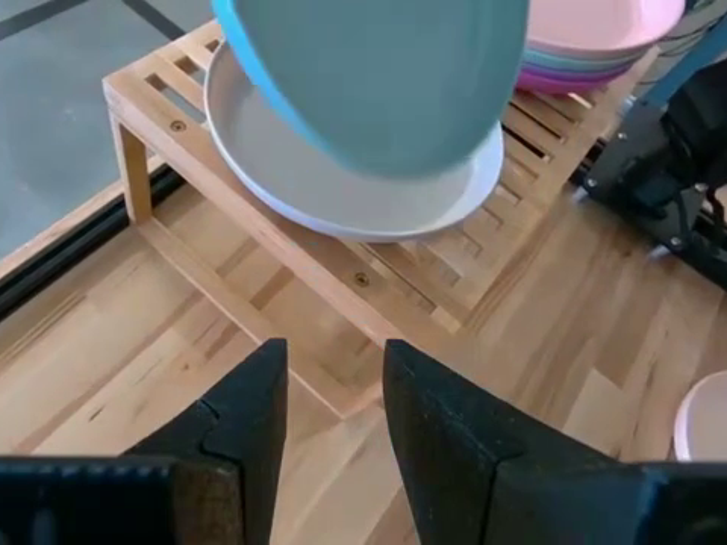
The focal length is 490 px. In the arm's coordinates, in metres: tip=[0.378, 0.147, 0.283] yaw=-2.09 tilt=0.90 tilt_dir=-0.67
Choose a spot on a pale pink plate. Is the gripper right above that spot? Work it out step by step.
Pale pink plate: at (585, 29)
Spot straight below the gripper: (242, 503)
Gap right in the picture: about 0.207 m
Gap up in the picture: about 0.282 m
Picture right, in the arm's axes = (cos(yaw), sin(yaw)) = (cos(-2.09), sin(-2.09)) = (-0.496, -0.868)
Picture up, in the arm's axes = (-sin(yaw), cos(yaw)) = (0.868, -0.496)
Move = gap right * picture right + gap up * picture up = 0.207 * (-0.496, -0.868) + 0.282 * (0.868, -0.496) = (0.142, -0.320) m
New position = tip + move = (0.378, 0.147) + (0.142, -0.320) = (0.520, -0.173) m
Distance to move = sqrt(0.142^2 + (-0.320)^2) = 0.350 m
Lined up (within 0.02 m)? 0.350 >= 0.02, so no
